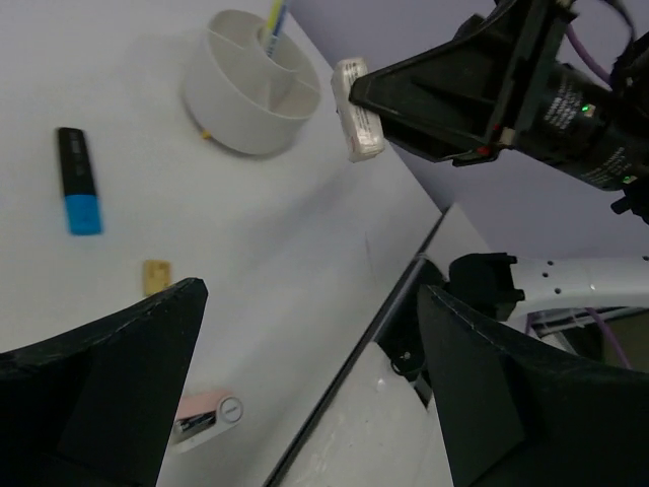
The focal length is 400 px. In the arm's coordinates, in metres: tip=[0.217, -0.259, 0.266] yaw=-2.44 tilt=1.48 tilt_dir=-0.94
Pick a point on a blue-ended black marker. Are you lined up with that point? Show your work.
Blue-ended black marker: pixel (79, 192)
Where the gripper would land if lowered straight down: (132, 401)
Error right in the picture: about -0.091 m
Error up in the picture: about 0.159 m
Picture right, in the arm's axes = (cos(yaw), sin(yaw)) = (cos(-2.44), sin(-2.44)) = (-0.764, -0.645)
Picture up, in the arm's axes = (-sin(yaw), cos(yaw)) = (0.645, -0.764)
Move = error right * picture right + error up * picture up = -0.091 * (-0.764, -0.645) + 0.159 * (0.645, -0.764) = (0.172, -0.063) m
New position = tip + move = (0.217, -0.259) + (0.172, -0.063) = (0.389, -0.322) m
Length of the move = sqrt(0.172^2 + (-0.063)^2) = 0.183 m
Lined up (within 0.02 m)? 0.183 >= 0.02, so no
